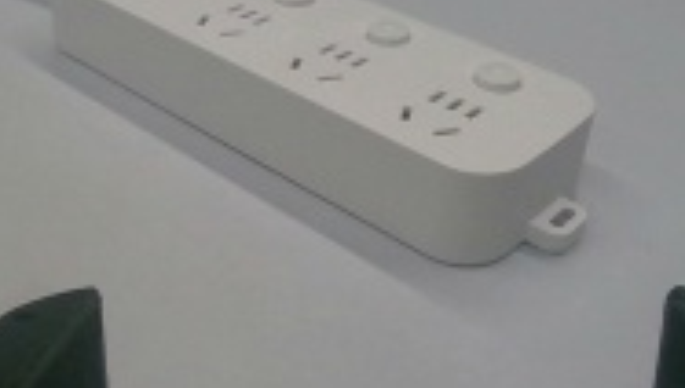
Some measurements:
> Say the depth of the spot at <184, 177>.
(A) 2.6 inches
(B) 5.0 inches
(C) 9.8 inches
(C)
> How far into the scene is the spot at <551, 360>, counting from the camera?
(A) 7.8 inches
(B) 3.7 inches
(A)
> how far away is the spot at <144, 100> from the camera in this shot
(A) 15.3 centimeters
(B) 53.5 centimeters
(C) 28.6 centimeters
(C)
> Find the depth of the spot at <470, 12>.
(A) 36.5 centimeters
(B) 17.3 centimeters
(A)
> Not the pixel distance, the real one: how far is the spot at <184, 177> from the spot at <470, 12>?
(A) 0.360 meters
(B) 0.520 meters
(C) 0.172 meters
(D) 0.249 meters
(C)
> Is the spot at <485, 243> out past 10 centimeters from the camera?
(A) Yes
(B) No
(A)
